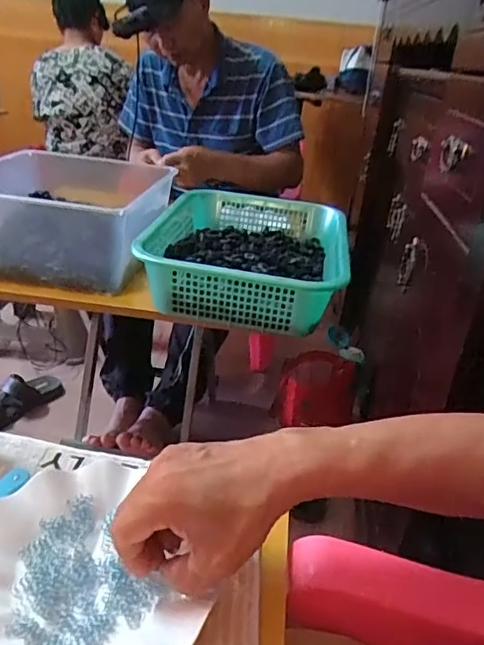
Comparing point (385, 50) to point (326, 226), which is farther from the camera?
point (385, 50)

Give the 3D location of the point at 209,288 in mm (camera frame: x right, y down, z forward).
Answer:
(-44, -46, 703)

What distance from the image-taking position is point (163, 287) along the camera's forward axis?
0.716 metres

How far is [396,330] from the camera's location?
133.4cm

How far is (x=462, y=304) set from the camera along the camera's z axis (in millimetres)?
1270

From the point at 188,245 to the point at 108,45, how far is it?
145.8 centimetres

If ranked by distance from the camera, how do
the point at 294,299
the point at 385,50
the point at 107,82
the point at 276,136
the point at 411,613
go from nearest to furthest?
the point at 411,613 → the point at 294,299 → the point at 276,136 → the point at 385,50 → the point at 107,82

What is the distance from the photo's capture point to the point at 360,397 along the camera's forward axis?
4.274 ft

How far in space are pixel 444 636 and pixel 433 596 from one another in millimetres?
27

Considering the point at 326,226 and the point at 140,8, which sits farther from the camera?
the point at 140,8

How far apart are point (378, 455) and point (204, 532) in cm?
13.1

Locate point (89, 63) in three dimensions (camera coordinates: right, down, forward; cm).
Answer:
(-50.7, -86.3, 173.6)

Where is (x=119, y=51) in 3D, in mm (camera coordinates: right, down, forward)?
(-438, -972, 1870)

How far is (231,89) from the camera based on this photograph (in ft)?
4.233

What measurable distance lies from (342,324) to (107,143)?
3.651 ft

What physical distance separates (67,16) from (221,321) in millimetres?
1689

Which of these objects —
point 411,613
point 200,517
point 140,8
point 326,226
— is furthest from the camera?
point 140,8

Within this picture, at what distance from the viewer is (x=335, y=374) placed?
1.291m

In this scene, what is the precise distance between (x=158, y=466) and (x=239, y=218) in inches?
29.73

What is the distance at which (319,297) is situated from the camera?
2.209 feet

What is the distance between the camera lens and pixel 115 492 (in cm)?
43.5

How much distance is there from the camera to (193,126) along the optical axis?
1375 millimetres

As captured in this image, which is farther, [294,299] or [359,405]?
[359,405]
